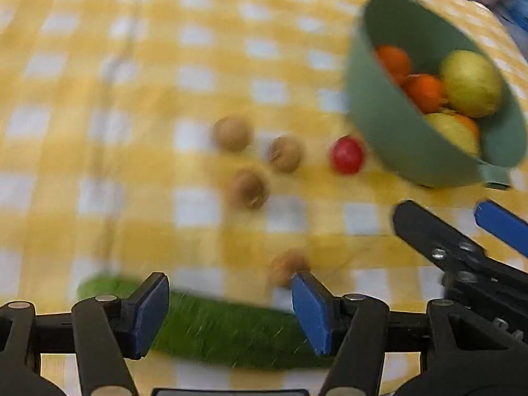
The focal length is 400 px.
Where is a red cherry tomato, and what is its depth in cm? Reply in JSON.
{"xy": [346, 155], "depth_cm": 29.6}
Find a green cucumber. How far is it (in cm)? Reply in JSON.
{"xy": [223, 330], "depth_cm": 19.3}
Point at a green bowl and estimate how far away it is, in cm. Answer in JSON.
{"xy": [388, 127], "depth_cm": 28.0}
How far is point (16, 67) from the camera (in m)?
0.278
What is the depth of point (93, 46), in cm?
30.8
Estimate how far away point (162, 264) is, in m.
0.238
